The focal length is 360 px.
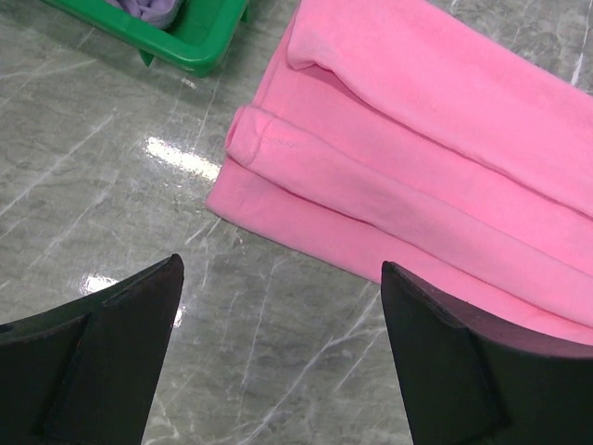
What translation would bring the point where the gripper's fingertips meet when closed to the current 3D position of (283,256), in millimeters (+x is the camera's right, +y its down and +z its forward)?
(-3, 6, 124)

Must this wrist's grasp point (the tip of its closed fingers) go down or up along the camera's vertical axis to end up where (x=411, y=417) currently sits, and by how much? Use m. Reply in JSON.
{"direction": "down", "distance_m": 0.041}

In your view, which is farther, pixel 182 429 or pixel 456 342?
pixel 182 429

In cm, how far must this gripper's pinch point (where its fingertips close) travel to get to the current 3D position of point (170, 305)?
4.5

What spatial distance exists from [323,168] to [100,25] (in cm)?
16.2

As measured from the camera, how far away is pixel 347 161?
274mm

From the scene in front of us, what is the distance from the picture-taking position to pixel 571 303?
0.313 meters

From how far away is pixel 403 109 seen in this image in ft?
0.944

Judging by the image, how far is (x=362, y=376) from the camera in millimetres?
285

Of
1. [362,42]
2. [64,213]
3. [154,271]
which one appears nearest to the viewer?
[154,271]

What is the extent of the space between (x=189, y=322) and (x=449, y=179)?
233 millimetres

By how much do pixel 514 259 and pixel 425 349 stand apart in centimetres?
25.5

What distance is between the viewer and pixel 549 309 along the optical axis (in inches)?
12.18

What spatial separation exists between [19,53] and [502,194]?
1.235 ft

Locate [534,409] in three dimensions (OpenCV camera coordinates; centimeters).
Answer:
(3.8, 2.9, 5.7)

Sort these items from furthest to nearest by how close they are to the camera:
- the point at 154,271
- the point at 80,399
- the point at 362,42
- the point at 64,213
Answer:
1. the point at 362,42
2. the point at 64,213
3. the point at 154,271
4. the point at 80,399

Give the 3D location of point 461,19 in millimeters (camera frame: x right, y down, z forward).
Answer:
(138, -171, 298)

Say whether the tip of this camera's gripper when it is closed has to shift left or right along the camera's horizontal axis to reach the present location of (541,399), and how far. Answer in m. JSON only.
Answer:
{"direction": "right", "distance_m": 0.043}

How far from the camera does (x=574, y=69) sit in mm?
317

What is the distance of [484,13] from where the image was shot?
30.1 cm

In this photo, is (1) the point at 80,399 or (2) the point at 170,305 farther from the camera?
(2) the point at 170,305

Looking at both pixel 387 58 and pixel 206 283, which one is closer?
pixel 206 283

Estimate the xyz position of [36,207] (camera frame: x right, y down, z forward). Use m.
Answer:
(-0.175, -0.012, 0.243)

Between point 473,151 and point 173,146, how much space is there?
239mm

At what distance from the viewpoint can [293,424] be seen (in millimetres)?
276

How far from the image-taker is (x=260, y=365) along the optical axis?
0.888 ft

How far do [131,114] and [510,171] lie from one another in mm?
305
